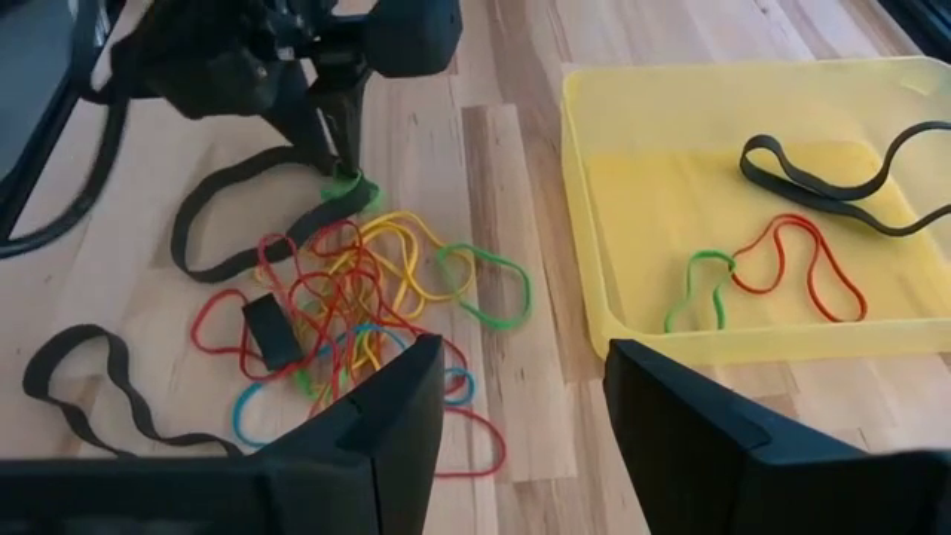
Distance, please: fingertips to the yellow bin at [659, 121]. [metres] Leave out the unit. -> 0.283
